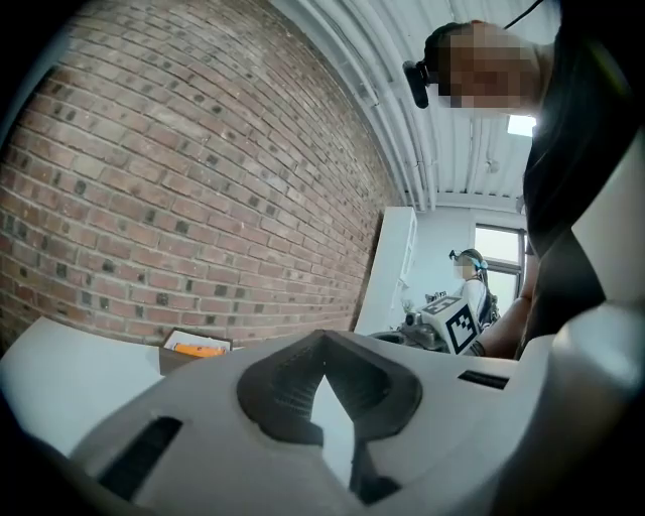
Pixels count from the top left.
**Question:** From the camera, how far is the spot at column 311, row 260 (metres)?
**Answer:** The spot at column 311, row 260 is at a depth of 0.831 metres.

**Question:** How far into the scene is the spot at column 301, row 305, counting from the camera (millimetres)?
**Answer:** From the viewpoint of this photo, the spot at column 301, row 305 is 823 millimetres away.

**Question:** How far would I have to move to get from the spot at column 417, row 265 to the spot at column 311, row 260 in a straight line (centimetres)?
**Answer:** The distance separating the spot at column 417, row 265 and the spot at column 311, row 260 is roughly 199.8 centimetres.

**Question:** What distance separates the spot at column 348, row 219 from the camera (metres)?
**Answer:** The distance between the lens and the spot at column 348, row 219 is 1.049 metres.

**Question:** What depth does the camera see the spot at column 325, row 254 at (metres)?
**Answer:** From the lens, the spot at column 325, row 254 is about 0.911 metres away.

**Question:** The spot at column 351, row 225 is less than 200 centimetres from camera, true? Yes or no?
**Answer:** Yes

